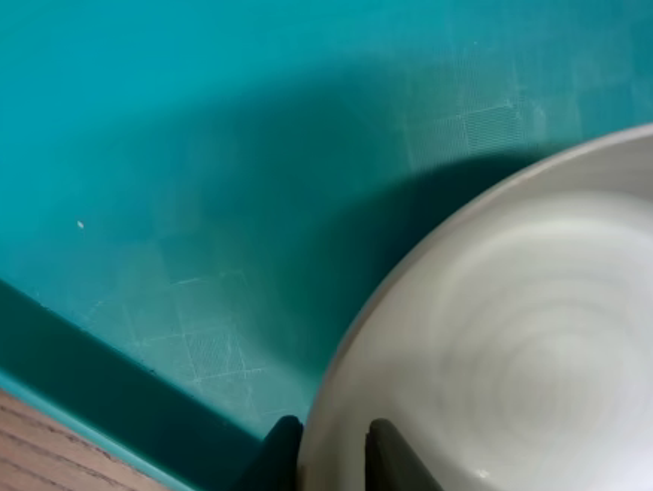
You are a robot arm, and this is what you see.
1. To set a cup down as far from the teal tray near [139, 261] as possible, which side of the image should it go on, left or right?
right
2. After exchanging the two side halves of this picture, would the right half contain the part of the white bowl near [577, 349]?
no
